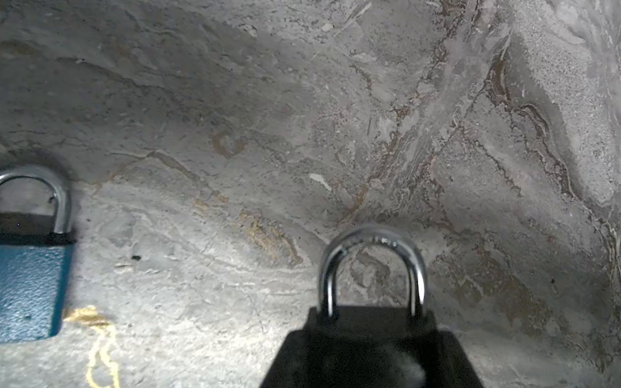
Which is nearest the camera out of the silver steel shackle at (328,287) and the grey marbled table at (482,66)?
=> the silver steel shackle
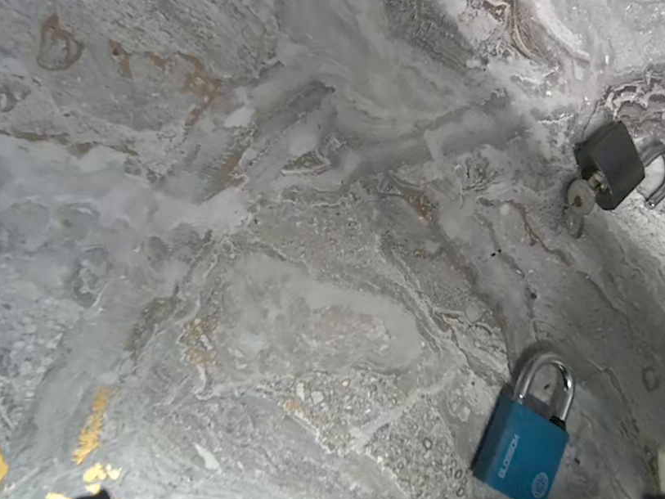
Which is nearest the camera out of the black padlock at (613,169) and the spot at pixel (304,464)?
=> the spot at pixel (304,464)
